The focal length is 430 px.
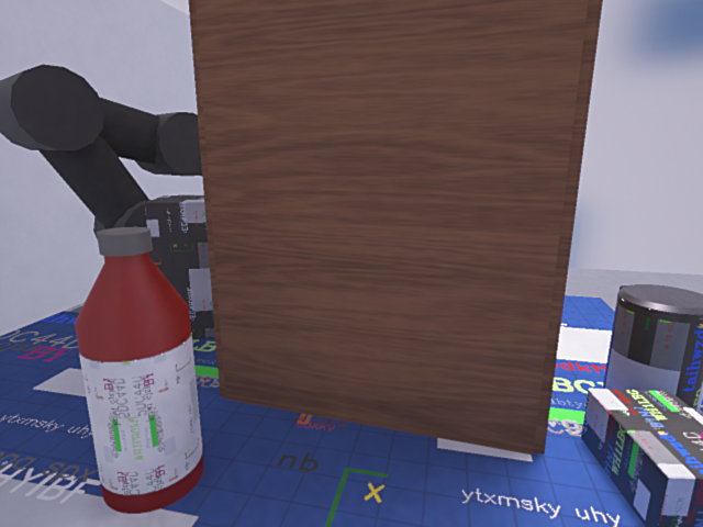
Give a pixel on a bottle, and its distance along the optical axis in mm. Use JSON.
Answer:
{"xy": [140, 378], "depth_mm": 262}

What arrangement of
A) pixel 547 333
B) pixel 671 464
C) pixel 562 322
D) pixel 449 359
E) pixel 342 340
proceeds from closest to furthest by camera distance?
pixel 671 464 < pixel 547 333 < pixel 449 359 < pixel 342 340 < pixel 562 322

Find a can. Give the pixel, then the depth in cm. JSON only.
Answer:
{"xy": [657, 343], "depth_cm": 35.7}

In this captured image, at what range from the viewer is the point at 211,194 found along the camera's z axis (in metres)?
0.367

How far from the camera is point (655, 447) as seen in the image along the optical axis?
277 mm

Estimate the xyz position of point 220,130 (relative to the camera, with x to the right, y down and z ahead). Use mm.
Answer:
(-107, -108, 351)

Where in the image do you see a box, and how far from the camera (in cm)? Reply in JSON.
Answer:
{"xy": [183, 254], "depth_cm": 52.4}

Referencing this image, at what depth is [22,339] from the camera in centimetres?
54.7

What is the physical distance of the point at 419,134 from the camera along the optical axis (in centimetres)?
30.8

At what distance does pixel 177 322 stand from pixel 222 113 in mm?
173

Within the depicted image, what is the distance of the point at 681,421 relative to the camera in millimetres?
305

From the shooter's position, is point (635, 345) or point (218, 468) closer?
point (218, 468)

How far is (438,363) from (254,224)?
189 millimetres

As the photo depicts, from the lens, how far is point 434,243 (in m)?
0.323

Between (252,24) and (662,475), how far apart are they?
0.406 metres

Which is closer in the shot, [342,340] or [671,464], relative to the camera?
[671,464]

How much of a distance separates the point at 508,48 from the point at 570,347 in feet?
1.266

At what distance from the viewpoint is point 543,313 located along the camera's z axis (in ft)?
1.023

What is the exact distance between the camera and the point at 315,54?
0.315 metres

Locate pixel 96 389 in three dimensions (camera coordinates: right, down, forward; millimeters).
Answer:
(-155, 77, 263)
